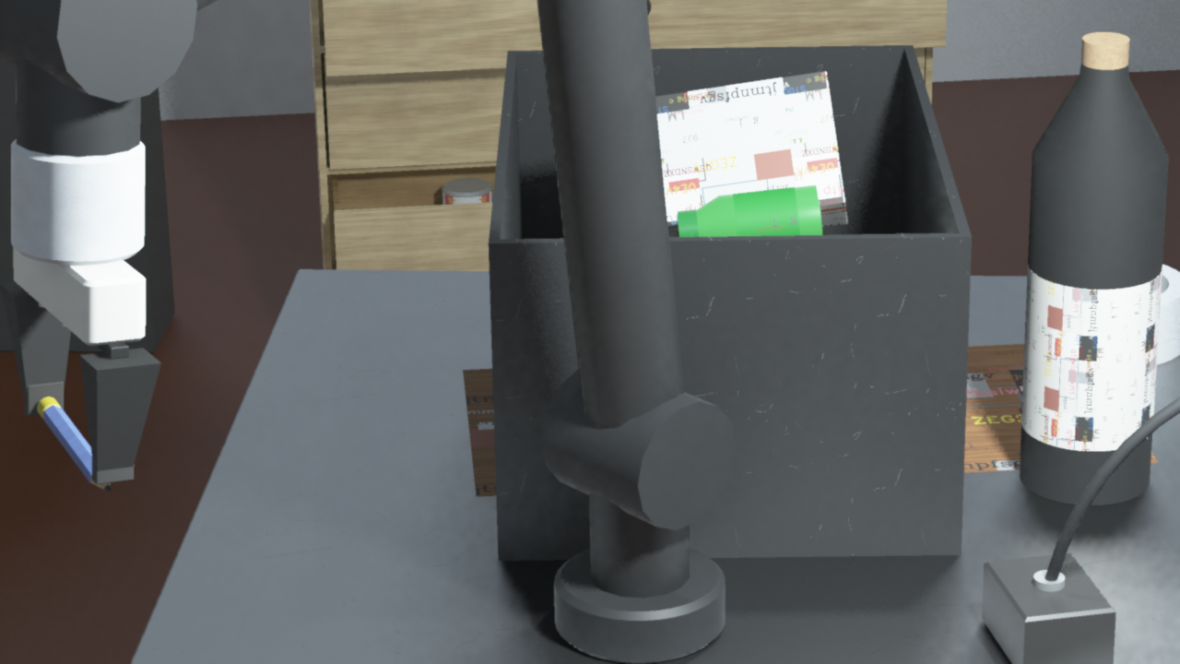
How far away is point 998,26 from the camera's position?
5341mm

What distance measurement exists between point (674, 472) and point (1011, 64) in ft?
11.945

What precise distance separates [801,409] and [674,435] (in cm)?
16.0

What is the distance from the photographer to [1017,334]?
234.2 centimetres

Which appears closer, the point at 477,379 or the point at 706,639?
the point at 706,639

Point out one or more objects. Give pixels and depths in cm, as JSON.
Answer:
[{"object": "pencil", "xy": [69, 437], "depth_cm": 158.7}]

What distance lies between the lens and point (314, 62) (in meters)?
3.937

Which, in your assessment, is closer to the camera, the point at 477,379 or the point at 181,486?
the point at 477,379

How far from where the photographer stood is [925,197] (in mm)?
2139

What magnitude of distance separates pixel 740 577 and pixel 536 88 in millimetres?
483

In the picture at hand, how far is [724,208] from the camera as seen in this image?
6.833 ft

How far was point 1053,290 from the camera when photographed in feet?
6.627

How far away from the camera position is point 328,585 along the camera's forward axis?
1977 mm

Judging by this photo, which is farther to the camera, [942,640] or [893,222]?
[893,222]

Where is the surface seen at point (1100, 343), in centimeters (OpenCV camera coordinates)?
(33.3, 0.8, 202.0)

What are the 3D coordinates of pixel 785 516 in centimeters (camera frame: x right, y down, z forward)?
(12.6, 11.9, 199.2)

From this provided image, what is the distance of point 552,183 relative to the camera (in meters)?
2.323

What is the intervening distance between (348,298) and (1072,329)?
0.652 m
